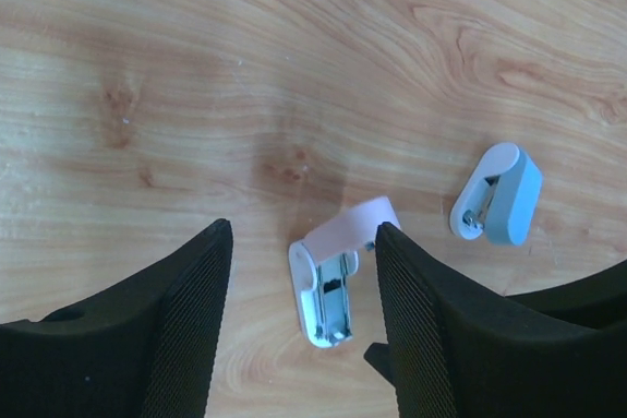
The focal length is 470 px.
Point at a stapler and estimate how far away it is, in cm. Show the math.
Position in the image: (496, 204)
Edge pixels: (465, 184), (535, 205)
Apparent size = √((535 − 465)² + (205 − 184)²) = 73 px
Real size ≈ 4.3 cm
Depth = focal length × real size ÷ apparent size = 470 × 4.3 ÷ 73 = 27.7 cm
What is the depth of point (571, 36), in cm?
34.6
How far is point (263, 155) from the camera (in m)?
0.236
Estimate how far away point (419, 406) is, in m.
0.088
